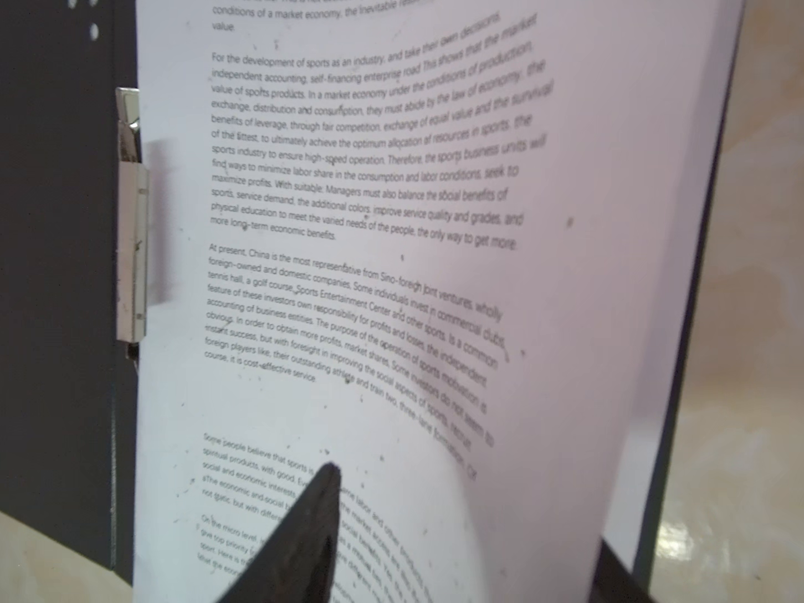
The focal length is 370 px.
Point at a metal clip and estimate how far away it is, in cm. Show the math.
Position in the image: (133, 177)
Endpoints: (132, 88), (132, 343)
Size in pixels = 343 - 88 = 255 px
Physical size ~ 10.3 cm
Depth = focal length * physical size / size in pixels = 370 * 10.3 / 255 = 14.9 cm
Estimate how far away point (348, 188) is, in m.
0.14
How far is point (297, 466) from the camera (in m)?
0.16
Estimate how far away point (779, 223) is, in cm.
10.7
